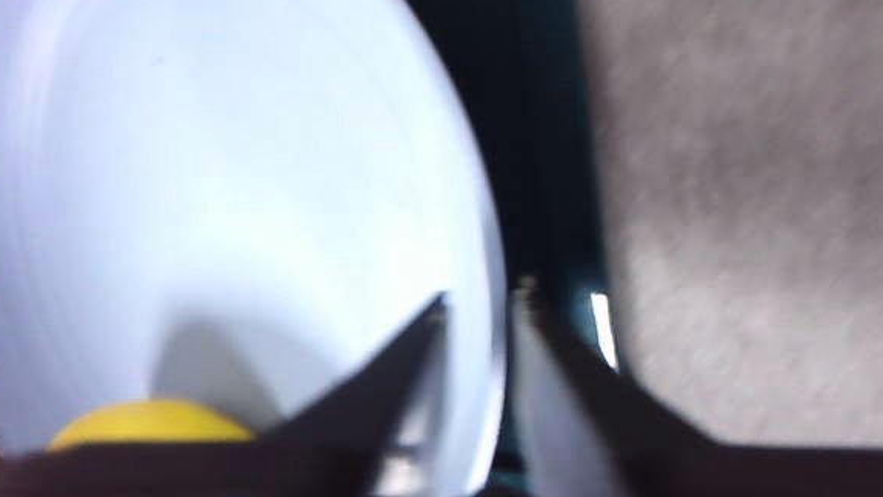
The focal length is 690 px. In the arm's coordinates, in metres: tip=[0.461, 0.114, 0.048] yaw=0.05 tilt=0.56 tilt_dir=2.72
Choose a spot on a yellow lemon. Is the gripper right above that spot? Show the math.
Yellow lemon: at (148, 423)
Going straight down, the gripper lands at: (483, 308)
Offset right in the image ~ -0.115 m
Offset up in the image ~ -0.057 m
Image right, in the arm's axes = (cos(yaw), sin(yaw)) = (cos(0.05), sin(0.05)) = (0.999, 0.050)
Image up, in the arm's axes = (-sin(yaw), cos(yaw)) = (-0.050, 0.999)
Move = offset right * image right + offset up * image up = -0.115 * (0.999, 0.050) + (-0.057) * (-0.050, 0.999) = (-0.112, -0.063) m
New position = tip + move = (0.461, 0.114) + (-0.112, -0.063) = (0.349, 0.051) m
Length of the move = sqrt((-0.112)**2 + (-0.063)**2) = 0.129 m
Lined up (within 0.02 m)? 0.129 >= 0.02, so no
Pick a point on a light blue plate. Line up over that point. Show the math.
Light blue plate: at (209, 116)
Going straight down, the gripper lands at: (483, 308)
Offset right in the image ~ -0.093 m
Offset up in the image ~ 0.034 m
Image right, in the arm's axes = (cos(yaw), sin(yaw)) = (cos(0.05), sin(0.05)) = (0.999, 0.050)
Image up, in the arm's axes = (-sin(yaw), cos(yaw)) = (-0.050, 0.999)
Move = offset right * image right + offset up * image up = -0.093 * (0.999, 0.050) + 0.034 * (-0.050, 0.999) = (-0.095, 0.029) m
New position = tip + move = (0.461, 0.114) + (-0.095, 0.029) = (0.366, 0.143) m
Length of the move = sqrt((-0.095)**2 + 0.029**2) = 0.099 m
Already lined up (within 0.02 m)? 0.099 >= 0.02, so no
